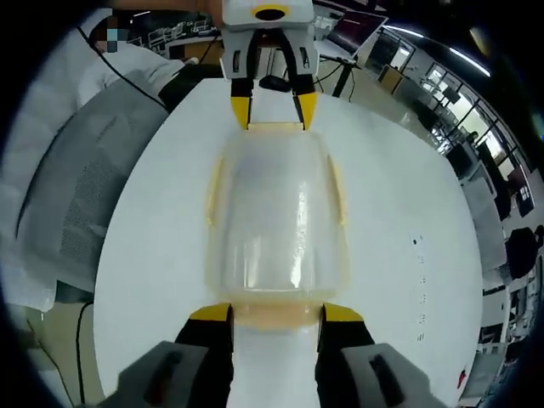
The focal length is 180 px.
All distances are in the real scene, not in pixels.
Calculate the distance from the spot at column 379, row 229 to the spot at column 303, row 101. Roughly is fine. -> about 25 cm
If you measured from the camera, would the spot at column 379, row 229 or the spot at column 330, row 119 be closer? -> the spot at column 379, row 229
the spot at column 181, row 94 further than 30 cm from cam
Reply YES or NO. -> YES
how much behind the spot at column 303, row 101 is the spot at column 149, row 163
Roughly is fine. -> about 11 cm
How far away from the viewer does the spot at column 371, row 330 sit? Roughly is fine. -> about 21 cm
